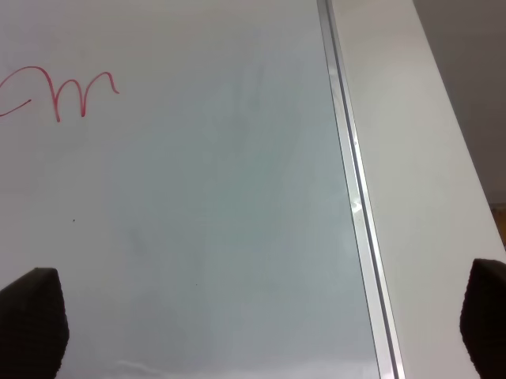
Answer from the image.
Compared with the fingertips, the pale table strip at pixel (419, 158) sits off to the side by 17.9 cm right.
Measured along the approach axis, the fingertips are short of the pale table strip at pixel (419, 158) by 37.1 cm.
